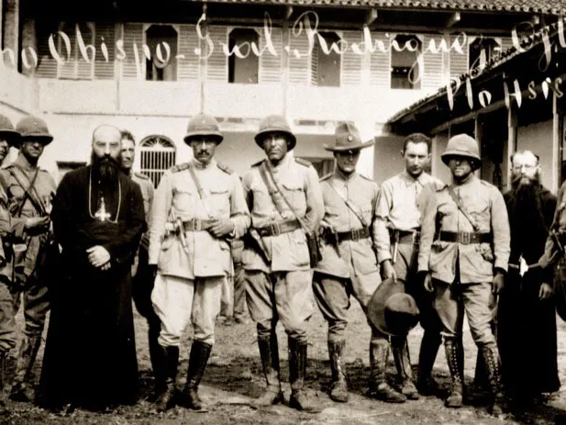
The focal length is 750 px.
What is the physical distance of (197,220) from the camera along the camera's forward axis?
5.79 metres

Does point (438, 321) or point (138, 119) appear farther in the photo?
point (138, 119)

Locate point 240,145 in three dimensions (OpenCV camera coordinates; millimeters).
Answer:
(-1193, -1895, 21212)

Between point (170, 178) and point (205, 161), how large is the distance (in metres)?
0.31

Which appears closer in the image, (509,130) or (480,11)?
(509,130)

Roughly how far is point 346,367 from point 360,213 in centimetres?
178

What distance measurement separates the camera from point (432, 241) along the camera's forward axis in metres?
5.99

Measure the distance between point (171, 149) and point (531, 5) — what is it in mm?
10452

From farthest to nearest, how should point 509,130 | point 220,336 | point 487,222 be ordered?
point 509,130 → point 220,336 → point 487,222

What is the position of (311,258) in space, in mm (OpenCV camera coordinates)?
(226, 365, 5954)

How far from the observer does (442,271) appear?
19.0 ft

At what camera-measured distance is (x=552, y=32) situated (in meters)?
9.39

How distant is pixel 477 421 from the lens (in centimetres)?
536

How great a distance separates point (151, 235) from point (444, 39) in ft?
54.8

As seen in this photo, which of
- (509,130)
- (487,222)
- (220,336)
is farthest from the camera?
(509,130)

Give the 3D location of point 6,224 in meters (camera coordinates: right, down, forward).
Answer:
(-2.04, 0.09, 5.57)

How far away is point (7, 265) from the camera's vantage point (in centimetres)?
553

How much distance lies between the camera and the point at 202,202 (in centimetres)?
586

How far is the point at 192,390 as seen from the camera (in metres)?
5.76

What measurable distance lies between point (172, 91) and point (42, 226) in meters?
14.7

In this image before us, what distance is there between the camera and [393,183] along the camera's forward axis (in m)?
6.53

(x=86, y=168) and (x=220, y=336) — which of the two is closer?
(x=86, y=168)

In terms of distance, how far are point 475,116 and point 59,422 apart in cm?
1272
